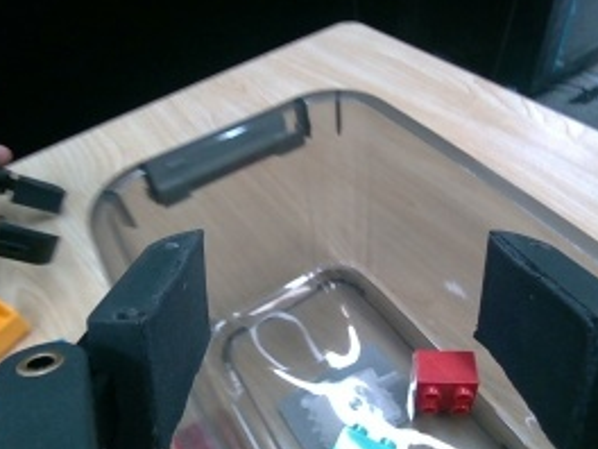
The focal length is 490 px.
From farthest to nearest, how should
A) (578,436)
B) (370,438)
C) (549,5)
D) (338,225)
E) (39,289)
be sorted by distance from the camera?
(549,5) → (39,289) → (338,225) → (370,438) → (578,436)

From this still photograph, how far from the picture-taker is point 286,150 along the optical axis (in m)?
0.289

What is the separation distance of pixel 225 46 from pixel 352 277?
1003 millimetres

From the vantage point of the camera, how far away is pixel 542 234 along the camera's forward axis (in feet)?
0.659

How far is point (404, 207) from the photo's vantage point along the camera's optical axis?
28.0 cm

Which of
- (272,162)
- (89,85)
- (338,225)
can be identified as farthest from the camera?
(89,85)

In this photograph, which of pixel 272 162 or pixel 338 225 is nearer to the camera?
pixel 272 162

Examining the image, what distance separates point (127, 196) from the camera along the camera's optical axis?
24.3 centimetres

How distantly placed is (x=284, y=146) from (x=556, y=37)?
1.423m

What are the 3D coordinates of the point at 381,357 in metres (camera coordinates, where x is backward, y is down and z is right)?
(-0.298, 0.081, 0.050)

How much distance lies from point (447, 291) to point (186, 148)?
0.166 metres

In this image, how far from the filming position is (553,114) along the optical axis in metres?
0.460

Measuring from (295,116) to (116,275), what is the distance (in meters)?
0.134

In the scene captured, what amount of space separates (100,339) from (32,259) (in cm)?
31.8

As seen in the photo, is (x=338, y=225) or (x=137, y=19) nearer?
(x=338, y=225)

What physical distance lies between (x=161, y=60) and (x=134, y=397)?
115.3 cm

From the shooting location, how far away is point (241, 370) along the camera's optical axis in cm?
30.1

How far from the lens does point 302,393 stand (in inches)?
11.27

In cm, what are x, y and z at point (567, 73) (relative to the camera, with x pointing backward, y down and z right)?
(-156.0, -47.9, 85.4)

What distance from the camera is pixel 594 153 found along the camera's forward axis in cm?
41.5

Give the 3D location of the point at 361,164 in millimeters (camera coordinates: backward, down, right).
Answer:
(-294, -36, 37)

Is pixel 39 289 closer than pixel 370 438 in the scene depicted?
No

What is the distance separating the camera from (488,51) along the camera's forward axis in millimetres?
1433
